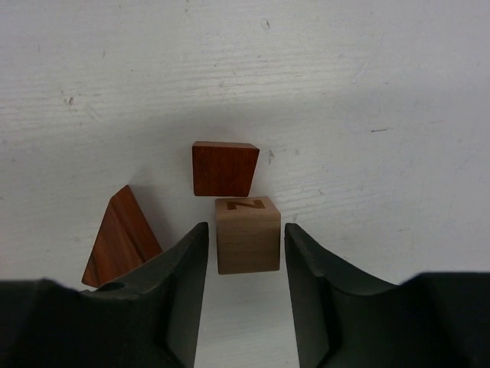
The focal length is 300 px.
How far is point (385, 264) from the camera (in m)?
0.184
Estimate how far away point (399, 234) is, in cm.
18.0
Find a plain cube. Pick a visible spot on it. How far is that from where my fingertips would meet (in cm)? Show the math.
Where the fingertips would meet: at (248, 225), depth ≈ 14.9 cm
Plain cube: at (247, 221), depth ≈ 13.5 cm
Forward = object depth - fingertip depth = 13.5 - 14.9 = -1.4 cm
Right of the fingertips ≈ 0.0 cm
Down from the fingertips ≈ -0.3 cm
Straight-line distance = √(forward² + right² + down²) = √((-1.4)² + 0.0² + (-0.3)²) = 1.4 cm
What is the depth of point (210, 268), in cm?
16.9
